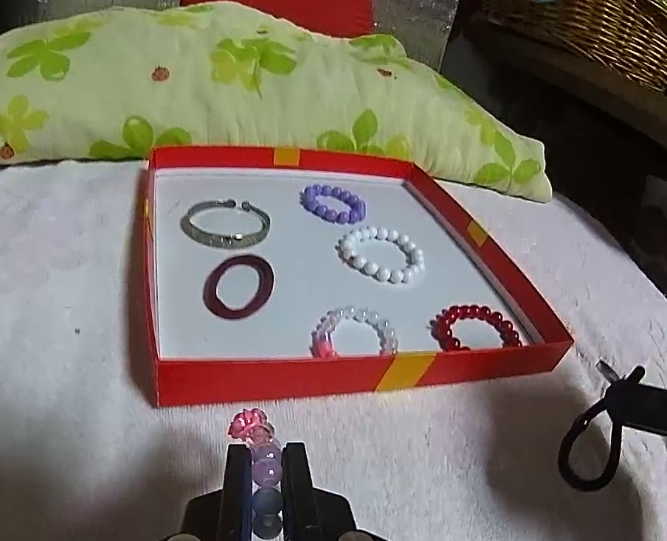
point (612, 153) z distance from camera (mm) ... 907
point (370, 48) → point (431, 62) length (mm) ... 362
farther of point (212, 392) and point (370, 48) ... point (370, 48)
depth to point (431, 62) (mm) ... 1011
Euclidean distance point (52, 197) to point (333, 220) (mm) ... 239
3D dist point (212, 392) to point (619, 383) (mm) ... 197
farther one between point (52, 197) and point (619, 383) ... point (52, 197)
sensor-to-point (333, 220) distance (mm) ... 367
